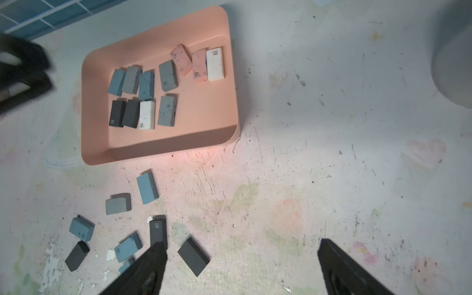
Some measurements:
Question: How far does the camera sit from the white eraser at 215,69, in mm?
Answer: 264mm

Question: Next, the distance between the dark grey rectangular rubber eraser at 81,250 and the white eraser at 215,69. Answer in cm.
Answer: 38.3cm

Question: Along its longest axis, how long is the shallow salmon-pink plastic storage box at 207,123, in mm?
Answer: 273mm

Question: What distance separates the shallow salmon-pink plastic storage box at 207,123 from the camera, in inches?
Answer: 10.6in

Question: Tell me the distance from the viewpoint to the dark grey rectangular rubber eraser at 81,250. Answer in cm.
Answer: 30.0cm

